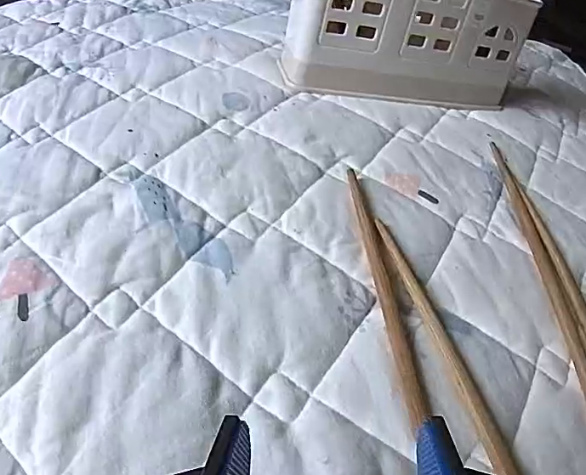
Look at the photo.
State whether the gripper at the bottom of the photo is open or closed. The gripper is open.
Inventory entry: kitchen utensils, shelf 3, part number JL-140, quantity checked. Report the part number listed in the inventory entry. The part number listed is JL-140.
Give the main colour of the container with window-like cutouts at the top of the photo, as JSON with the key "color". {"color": "white"}
For this image, determine the depth of the white quilted cloth at pixel (71, 223). Give it in millimeters. 241 millimeters.
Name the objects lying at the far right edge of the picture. They are a pair of wooden chopsticks.
